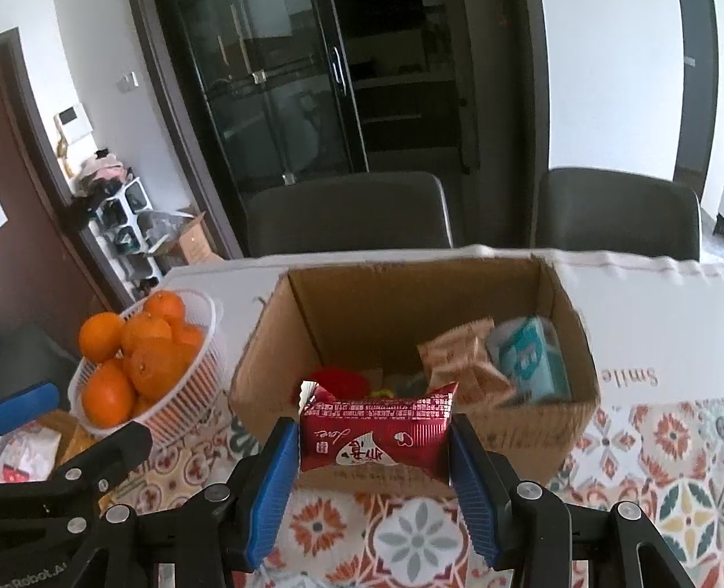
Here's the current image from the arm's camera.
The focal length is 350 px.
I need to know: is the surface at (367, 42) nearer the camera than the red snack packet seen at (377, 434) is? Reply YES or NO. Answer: NO.
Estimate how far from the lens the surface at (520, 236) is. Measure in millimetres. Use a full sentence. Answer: The surface at (520, 236) has a depth from the camera of 1564mm.
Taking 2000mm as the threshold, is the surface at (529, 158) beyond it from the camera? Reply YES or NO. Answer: NO.
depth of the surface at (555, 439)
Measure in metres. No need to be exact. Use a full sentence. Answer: Relative to the camera, the surface at (555, 439) sits at a depth of 0.18m.
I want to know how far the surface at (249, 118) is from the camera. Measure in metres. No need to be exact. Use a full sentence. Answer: The distance between the lens and the surface at (249, 118) is 1.40m.
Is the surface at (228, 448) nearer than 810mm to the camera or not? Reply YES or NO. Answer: YES.
